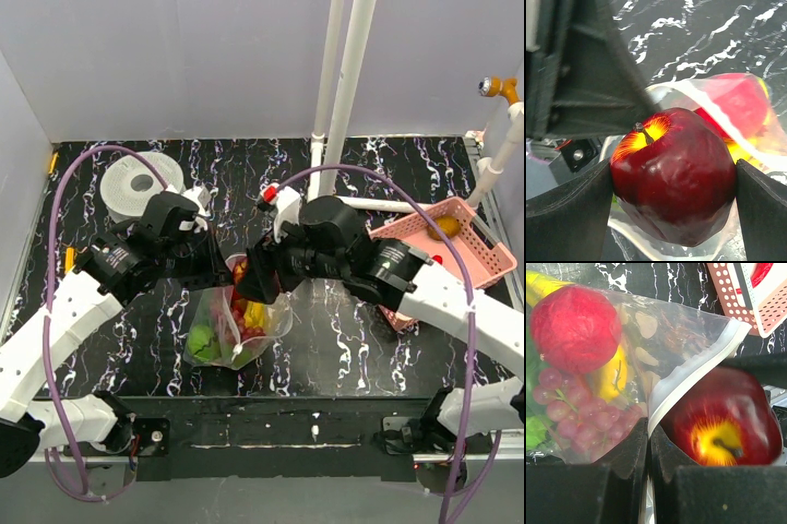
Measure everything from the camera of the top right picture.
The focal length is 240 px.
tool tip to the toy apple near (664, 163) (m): 0.040
